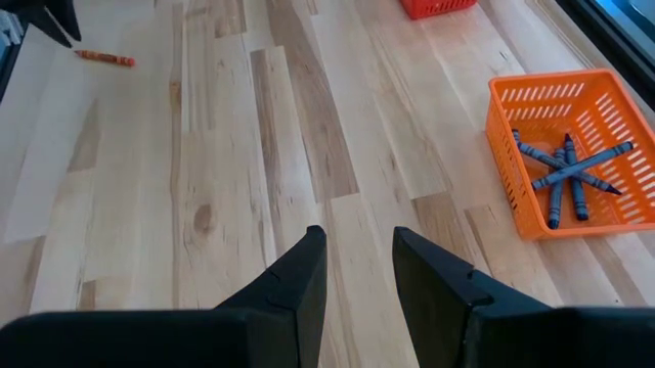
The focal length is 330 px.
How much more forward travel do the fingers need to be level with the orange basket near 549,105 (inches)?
9.3 in.
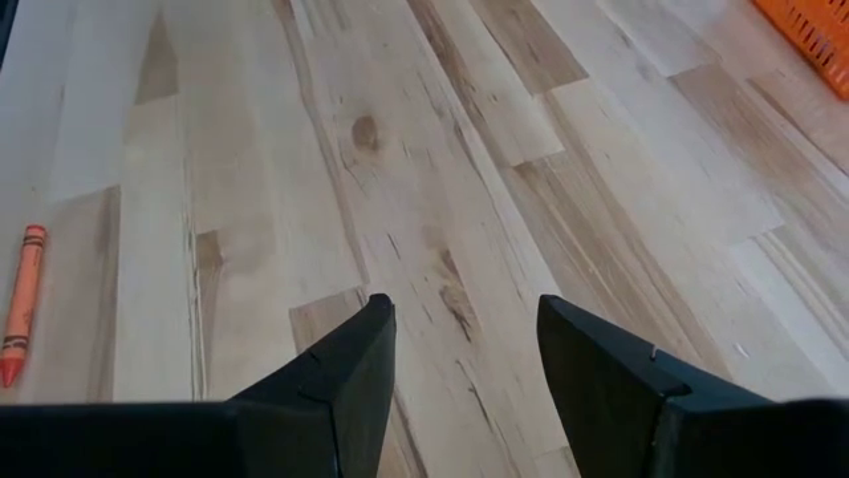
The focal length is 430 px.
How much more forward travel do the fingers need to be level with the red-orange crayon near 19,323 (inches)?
3.7 in.
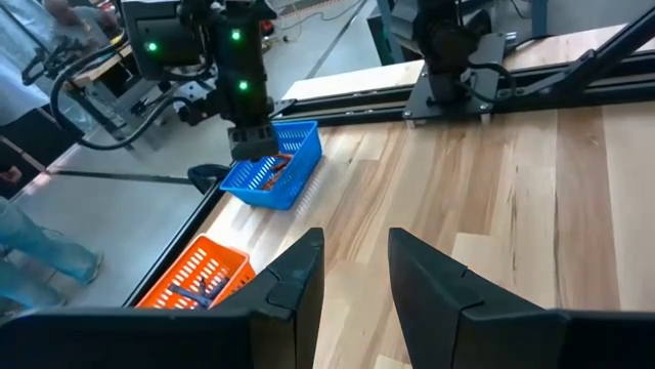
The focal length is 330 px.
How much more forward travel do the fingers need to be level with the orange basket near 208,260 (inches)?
11.7 in.
